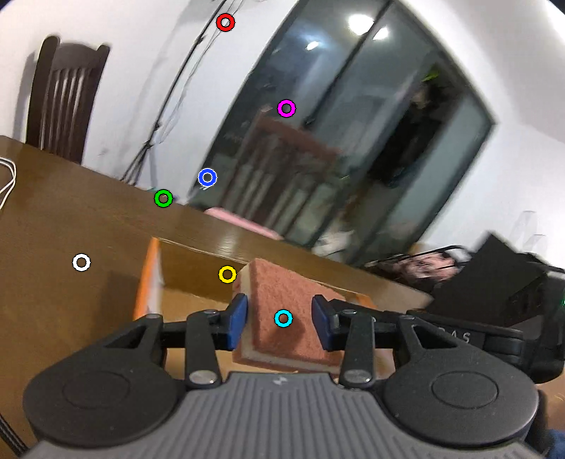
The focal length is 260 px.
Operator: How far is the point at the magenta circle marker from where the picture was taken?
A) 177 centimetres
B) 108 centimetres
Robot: A
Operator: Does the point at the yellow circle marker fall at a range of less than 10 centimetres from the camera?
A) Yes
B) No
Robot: B
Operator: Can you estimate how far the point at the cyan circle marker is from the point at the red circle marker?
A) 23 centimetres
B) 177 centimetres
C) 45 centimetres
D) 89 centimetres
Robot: B
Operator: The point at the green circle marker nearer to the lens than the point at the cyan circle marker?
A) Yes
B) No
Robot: B
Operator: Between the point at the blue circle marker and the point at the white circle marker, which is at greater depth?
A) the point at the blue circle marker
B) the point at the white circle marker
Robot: A
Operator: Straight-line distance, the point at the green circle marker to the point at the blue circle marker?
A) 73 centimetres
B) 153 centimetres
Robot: B
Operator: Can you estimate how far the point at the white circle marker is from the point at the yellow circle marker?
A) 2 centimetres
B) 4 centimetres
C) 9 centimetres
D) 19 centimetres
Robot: D
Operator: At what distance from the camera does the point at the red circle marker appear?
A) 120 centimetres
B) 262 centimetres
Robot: A
